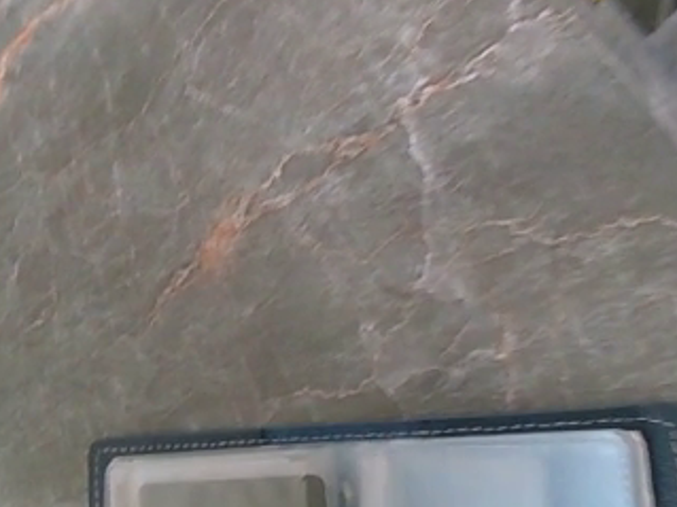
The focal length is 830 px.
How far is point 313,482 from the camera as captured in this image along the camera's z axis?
0.197 metres

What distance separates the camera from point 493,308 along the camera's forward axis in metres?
0.175

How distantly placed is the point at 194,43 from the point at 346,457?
0.395ft

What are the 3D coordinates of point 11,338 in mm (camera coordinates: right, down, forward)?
(-96, 25, 266)

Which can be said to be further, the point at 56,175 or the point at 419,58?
the point at 56,175

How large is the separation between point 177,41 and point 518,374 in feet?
0.448

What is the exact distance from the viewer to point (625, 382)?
0.157m

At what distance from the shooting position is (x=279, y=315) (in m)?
0.208

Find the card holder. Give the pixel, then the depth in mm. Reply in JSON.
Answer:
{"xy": [402, 440], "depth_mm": 184}

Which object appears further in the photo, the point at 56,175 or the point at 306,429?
the point at 56,175

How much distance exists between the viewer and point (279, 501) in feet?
0.658

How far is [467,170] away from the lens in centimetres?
18.2

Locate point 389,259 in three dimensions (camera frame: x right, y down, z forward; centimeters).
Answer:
(1.2, 0.1, 19.1)

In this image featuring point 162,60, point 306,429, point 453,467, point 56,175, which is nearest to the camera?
point 453,467

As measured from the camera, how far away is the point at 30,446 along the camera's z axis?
25.6cm

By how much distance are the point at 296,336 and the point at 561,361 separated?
0.223ft

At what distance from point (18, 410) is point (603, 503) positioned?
17.9cm

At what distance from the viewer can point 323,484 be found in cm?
19.5
